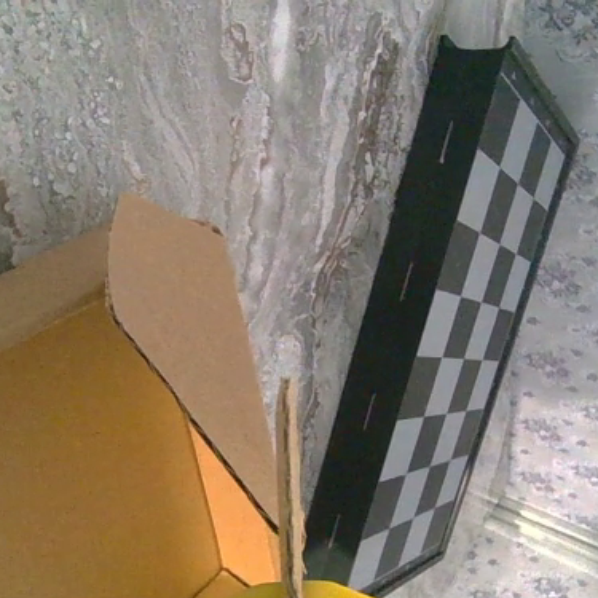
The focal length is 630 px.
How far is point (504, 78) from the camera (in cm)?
34.1
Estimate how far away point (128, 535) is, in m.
0.268
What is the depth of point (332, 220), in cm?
32.5
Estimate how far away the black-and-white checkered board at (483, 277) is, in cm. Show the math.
Real size ≈ 32.0 cm
Endpoints: (396, 568), (533, 112)
Apparent size = √((533 − 396)² + (568 − 112)²) = 476 px
Depth = focal length × real size ÷ apparent size = 630 × 32.0 ÷ 476 = 42.4 cm
